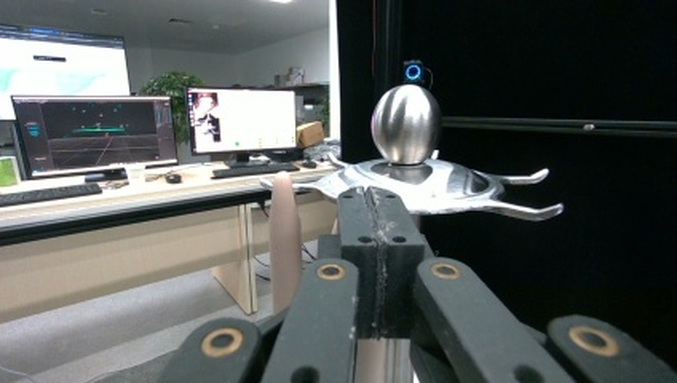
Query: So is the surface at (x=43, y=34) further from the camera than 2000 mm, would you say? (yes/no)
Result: yes
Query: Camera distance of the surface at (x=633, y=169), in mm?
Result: 892
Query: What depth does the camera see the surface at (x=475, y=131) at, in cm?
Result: 121.1
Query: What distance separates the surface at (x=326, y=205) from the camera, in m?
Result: 1.900
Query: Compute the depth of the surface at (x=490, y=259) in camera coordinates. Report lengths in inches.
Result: 47.9
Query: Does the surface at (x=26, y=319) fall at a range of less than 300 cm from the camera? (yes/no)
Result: yes
